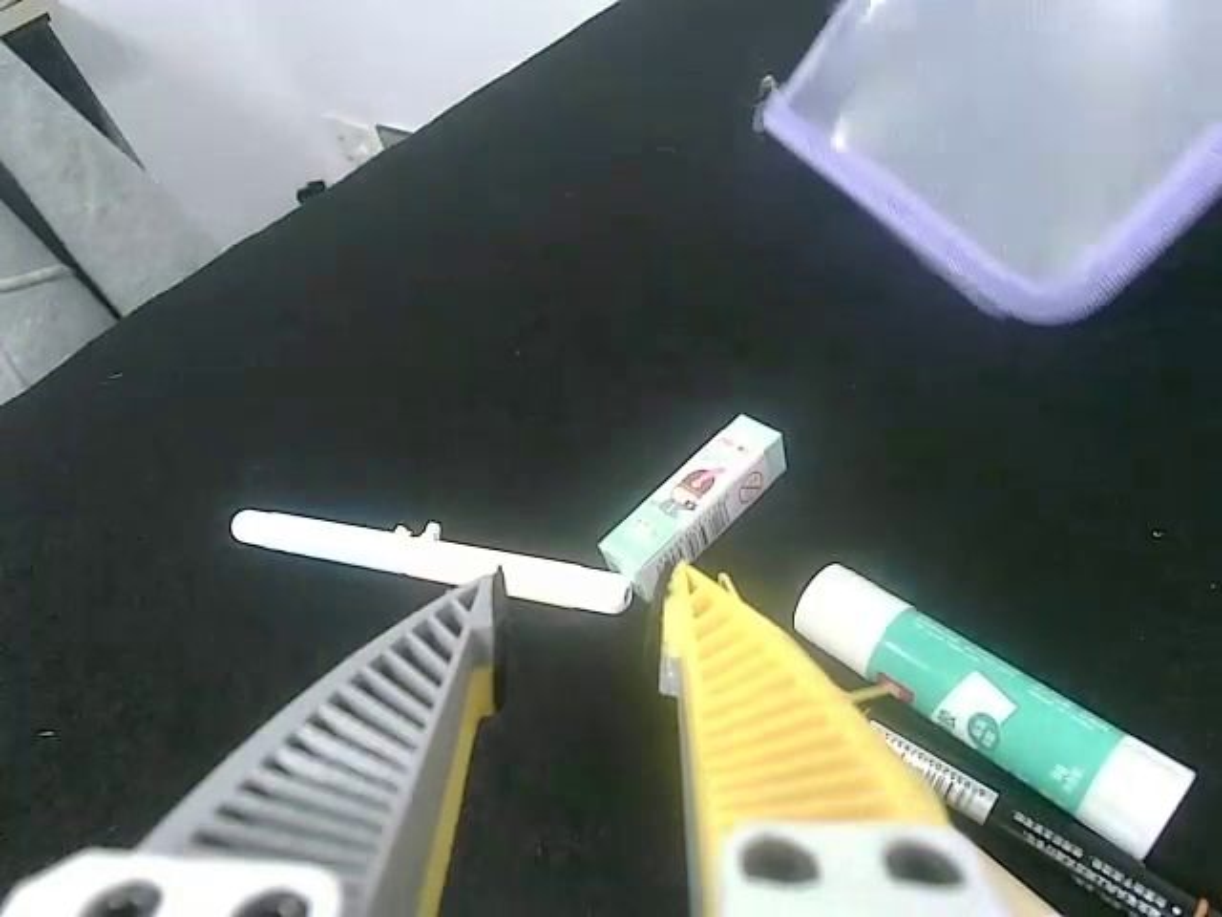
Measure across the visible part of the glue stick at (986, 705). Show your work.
Actual size ≈ 2.0 cm
Endpoints: (965, 742), (1011, 665)
Size in the image = √((1011 − 965)² + (742 − 665)²) = 90 px
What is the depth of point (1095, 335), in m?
0.27
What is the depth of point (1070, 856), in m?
0.17
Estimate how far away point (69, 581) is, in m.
0.33
